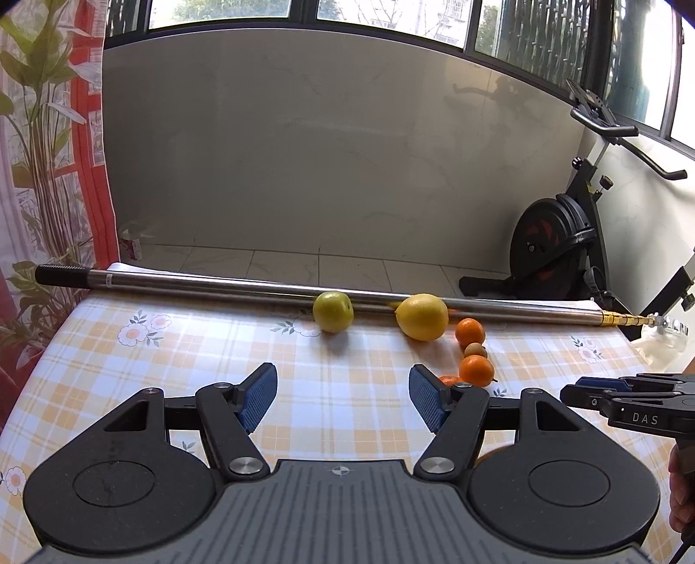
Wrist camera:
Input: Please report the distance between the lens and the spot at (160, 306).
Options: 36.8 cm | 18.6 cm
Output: 36.8 cm
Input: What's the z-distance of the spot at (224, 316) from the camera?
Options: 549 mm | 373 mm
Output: 373 mm
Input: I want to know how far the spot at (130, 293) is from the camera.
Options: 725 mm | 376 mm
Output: 376 mm
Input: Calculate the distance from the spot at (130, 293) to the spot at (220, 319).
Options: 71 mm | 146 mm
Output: 146 mm
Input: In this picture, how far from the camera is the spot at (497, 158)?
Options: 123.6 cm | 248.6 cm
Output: 123.6 cm
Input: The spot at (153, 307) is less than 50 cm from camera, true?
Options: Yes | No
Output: Yes
